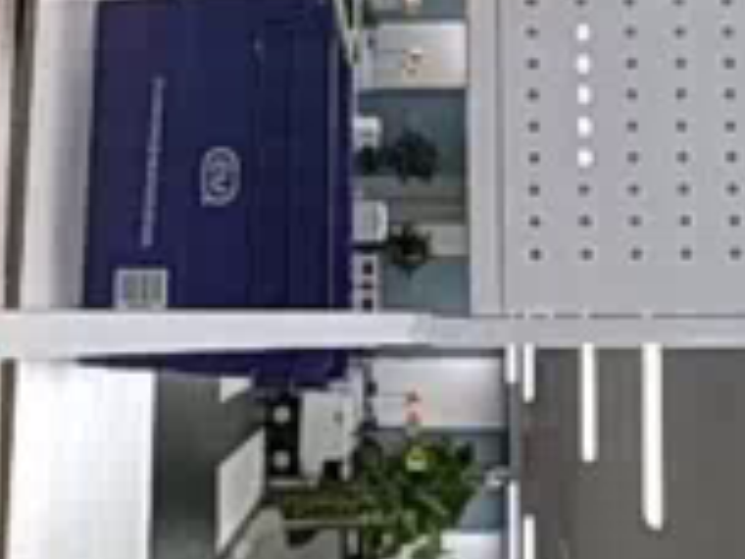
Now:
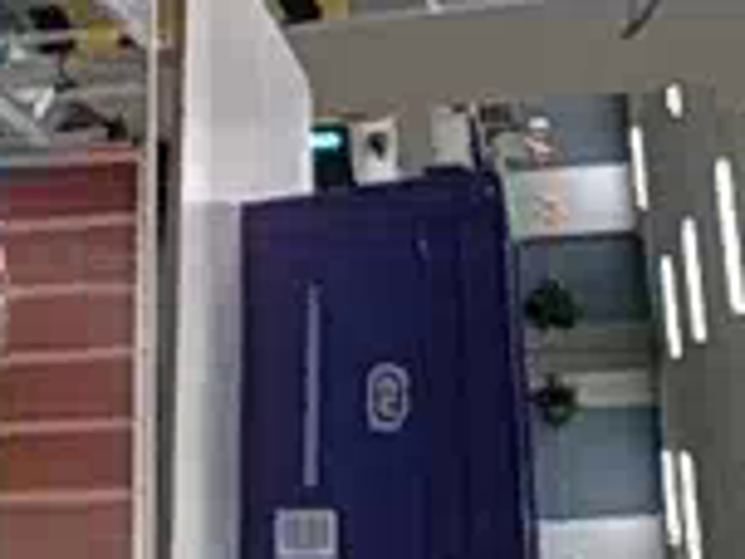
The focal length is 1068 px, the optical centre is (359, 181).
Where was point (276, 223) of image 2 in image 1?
[130, 16]
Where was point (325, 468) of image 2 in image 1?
[160, 232]
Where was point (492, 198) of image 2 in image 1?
[324, 6]
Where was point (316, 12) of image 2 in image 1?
out of view
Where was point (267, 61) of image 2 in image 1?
out of view
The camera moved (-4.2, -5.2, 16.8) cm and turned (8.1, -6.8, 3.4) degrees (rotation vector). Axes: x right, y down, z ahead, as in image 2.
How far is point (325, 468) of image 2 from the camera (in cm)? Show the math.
In image 1: (160, 232)
Lens distortion: small
With the camera's turn undone = (160, 232) rotated by (-8.1, 6.8, -3.4) degrees = (295, 392)
Parallax in y = 392 - 468 = -76 px
Pixels from centre = 392 - 181 = 211 px
Depth = (focal length × move down - pixels from centre × move ahead) / parallax = (1068 × (-5.2) - 211 × 16.8) / (-76) = (-5553.6 - 3544.8) / (-76) = -9098.4 / (-76) = 119.7 cm
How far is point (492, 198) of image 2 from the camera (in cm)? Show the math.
In image 1: (324, 6)
Lens distortion: small
With the camera's turn undone = (324, 6) rotated by (-8.1, 6.8, -3.4) degrees = (445, 157)
Parallax in x = 445 - 492 = -47 px
Pixels from centre = 445 - 359 = 86 px
Depth = (focal length × move right - pixels from centre × move ahead) / parallax = (1068 × (-4.2) - 86 × 16.8) / (-47) = (-4485.6 - 1444.8) / (-47) = -5930.4 / (-47) = 126.2 cm
